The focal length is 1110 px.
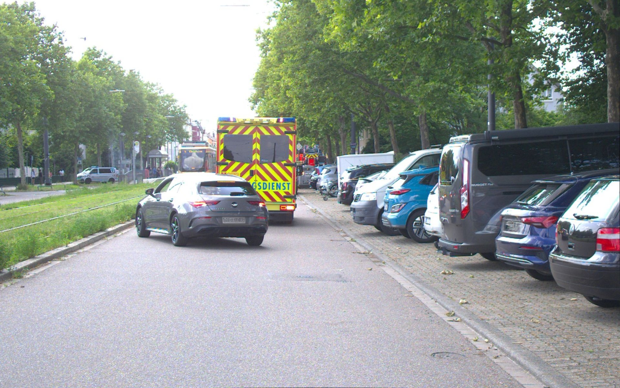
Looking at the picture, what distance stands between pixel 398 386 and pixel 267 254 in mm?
12210

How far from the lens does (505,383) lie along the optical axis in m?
8.20

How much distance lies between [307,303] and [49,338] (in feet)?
12.1

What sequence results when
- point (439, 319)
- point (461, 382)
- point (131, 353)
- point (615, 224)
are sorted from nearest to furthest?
1. point (461, 382)
2. point (131, 353)
3. point (615, 224)
4. point (439, 319)

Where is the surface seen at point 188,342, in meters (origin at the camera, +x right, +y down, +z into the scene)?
(-1.06, 1.34, 9.81)

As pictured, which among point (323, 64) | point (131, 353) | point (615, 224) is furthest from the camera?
point (323, 64)

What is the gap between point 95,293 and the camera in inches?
530

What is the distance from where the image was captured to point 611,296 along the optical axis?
10.4m

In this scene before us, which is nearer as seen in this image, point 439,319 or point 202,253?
point 439,319

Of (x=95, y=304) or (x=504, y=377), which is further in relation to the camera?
(x=95, y=304)

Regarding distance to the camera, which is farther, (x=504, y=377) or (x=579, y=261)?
(x=579, y=261)

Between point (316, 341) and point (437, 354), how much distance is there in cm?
119

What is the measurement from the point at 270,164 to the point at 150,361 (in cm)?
2096

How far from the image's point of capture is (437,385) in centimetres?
808

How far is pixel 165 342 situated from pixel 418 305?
408cm

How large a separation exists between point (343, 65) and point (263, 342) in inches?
1908

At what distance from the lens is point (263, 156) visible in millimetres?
29767

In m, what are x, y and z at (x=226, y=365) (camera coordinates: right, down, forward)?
(-0.65, 1.37, 8.74)

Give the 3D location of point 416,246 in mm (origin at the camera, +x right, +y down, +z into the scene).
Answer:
(2148, 1109, 21896)

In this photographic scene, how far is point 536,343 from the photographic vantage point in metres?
9.73

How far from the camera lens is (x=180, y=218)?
22.2 m

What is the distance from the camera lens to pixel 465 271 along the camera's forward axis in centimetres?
1674

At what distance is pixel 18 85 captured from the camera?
76.9 meters
